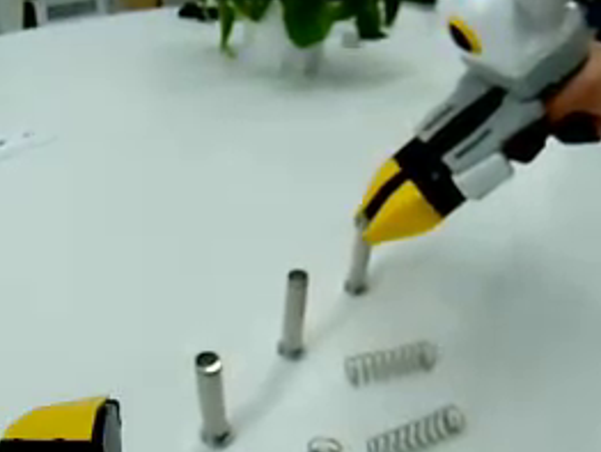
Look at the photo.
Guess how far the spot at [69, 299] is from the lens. Its depth is about 30.1 centimeters.
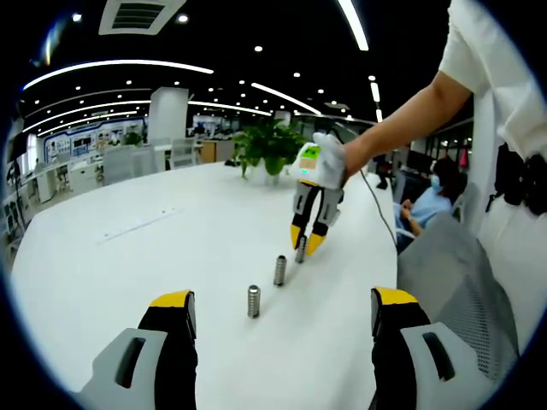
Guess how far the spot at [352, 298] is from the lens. Its depth is about 26.3 centimeters.
